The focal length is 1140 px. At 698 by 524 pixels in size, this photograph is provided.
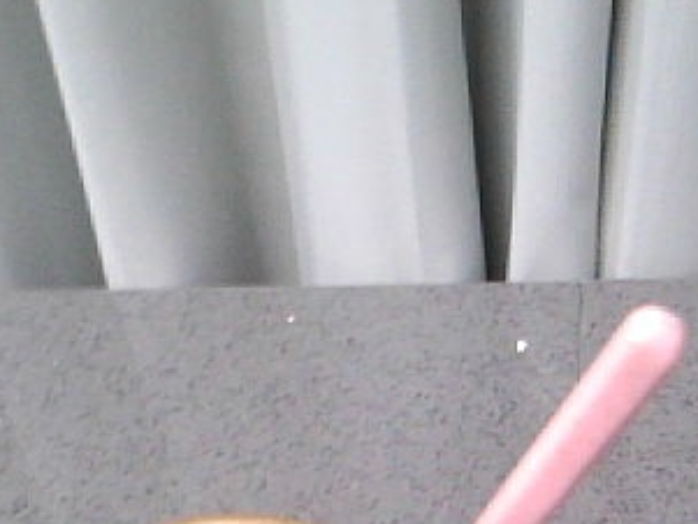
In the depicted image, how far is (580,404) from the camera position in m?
0.13

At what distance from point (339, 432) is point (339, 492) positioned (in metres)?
0.04

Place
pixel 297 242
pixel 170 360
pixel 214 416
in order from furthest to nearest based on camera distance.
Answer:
pixel 297 242 → pixel 170 360 → pixel 214 416

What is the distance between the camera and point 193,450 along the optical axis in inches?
18.15

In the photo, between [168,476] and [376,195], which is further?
[376,195]

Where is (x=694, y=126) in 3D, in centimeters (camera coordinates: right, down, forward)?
(14.9, -5.8, 48.6)

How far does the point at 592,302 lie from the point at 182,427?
0.19 m

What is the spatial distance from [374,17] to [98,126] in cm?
14.0

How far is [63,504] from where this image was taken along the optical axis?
1.454 feet

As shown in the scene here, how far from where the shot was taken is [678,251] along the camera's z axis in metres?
0.52

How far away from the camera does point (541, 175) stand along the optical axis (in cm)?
50.7

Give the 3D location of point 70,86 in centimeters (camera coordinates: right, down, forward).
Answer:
(-12.3, -7.7, 51.9)

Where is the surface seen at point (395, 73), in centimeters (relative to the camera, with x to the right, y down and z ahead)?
(2.0, -8.0, 48.8)

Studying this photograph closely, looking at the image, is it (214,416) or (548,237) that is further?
(548,237)

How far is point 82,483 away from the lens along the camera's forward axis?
45.3cm

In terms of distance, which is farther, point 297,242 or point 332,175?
point 297,242

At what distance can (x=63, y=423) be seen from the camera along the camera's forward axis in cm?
48.7

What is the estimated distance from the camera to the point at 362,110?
50.6 centimetres

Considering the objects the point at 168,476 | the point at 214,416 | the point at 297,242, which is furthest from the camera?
the point at 297,242

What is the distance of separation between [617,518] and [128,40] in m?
0.29

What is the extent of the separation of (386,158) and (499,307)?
0.281 feet

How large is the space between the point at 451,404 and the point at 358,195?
11.9 cm

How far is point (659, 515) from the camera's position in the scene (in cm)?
39.5
